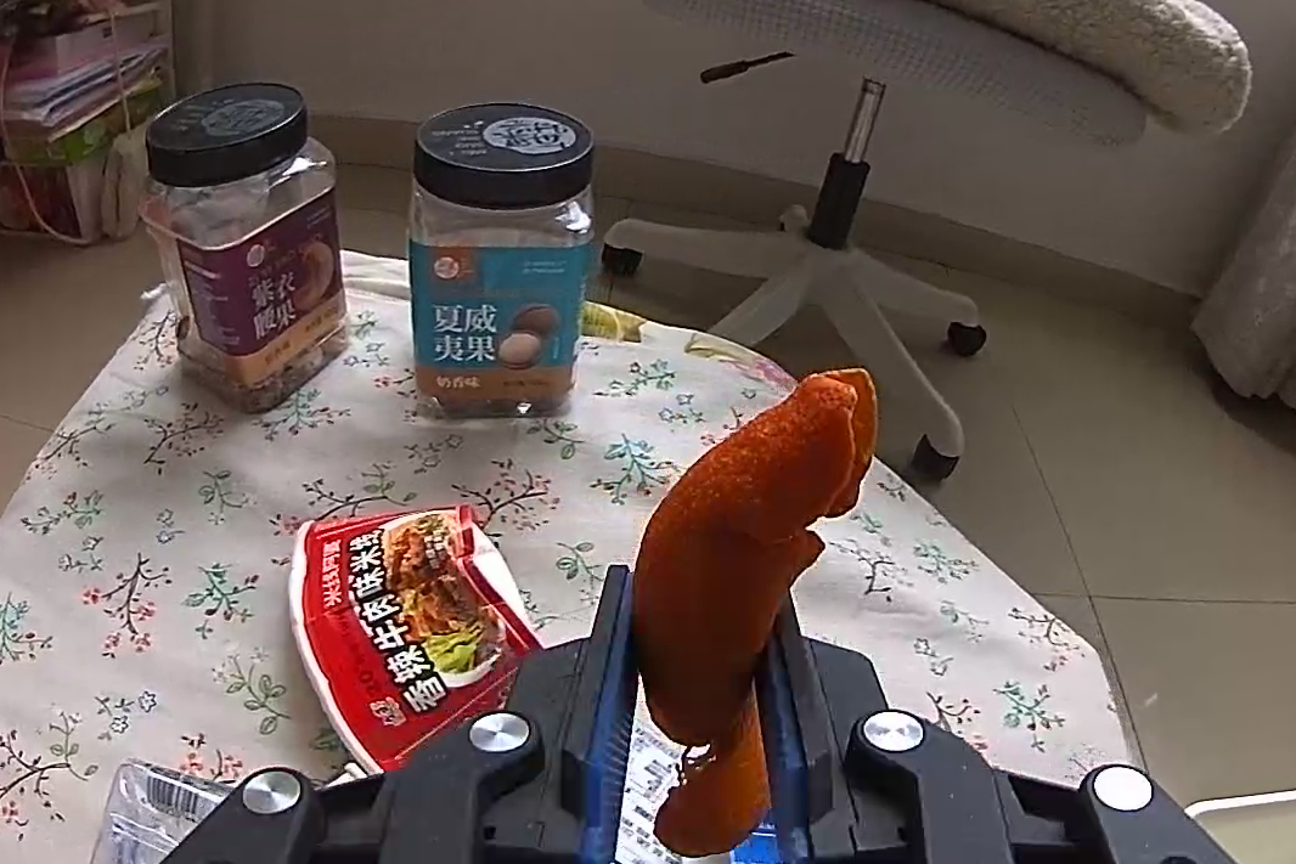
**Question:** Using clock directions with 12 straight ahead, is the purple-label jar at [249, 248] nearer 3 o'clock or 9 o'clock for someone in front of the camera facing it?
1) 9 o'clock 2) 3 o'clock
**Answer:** 2

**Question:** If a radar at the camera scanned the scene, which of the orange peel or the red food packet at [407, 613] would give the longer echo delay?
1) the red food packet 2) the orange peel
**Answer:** 1

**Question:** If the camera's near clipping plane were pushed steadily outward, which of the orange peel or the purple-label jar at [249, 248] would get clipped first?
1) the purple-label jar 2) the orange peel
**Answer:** 2

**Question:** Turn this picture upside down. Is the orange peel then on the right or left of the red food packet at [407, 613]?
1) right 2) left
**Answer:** 2

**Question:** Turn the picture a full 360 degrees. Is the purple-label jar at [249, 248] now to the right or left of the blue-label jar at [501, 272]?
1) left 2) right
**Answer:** 1

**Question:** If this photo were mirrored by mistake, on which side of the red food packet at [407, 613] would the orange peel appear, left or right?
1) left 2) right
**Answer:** 1

